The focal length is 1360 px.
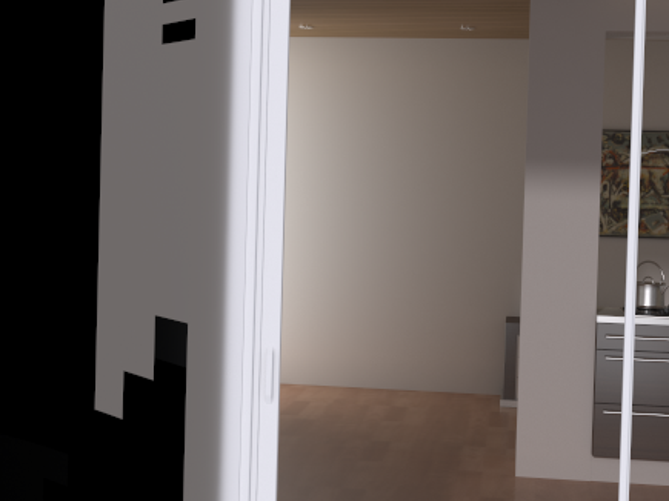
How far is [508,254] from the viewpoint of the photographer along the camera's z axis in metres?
10.4

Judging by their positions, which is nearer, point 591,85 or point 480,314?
point 591,85

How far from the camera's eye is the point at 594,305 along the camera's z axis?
7.43 meters

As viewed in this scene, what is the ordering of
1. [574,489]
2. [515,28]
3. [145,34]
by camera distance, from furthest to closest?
[515,28] → [574,489] → [145,34]

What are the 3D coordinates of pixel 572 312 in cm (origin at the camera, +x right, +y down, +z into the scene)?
(129, 34, 744)

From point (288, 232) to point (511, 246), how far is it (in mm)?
1715

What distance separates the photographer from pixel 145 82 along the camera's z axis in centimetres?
417

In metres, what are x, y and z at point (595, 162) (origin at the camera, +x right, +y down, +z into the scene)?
(1.41, -0.48, 7.39)

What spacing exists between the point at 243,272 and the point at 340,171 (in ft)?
21.1

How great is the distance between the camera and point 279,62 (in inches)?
163

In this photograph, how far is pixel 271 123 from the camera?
415 cm

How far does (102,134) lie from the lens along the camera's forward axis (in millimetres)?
4196

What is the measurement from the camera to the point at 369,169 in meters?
10.5

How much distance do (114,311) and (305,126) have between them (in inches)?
254

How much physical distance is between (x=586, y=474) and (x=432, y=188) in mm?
3474

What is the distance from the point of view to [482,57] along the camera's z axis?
10354 mm

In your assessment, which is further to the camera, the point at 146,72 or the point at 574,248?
the point at 574,248

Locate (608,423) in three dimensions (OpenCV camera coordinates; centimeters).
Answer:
(146, 92, 737)

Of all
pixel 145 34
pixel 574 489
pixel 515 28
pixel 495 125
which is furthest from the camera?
pixel 495 125

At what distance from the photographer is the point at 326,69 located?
34.5 feet

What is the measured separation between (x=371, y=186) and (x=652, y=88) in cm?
222

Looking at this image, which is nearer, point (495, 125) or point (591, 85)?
point (591, 85)

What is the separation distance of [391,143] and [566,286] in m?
3.30
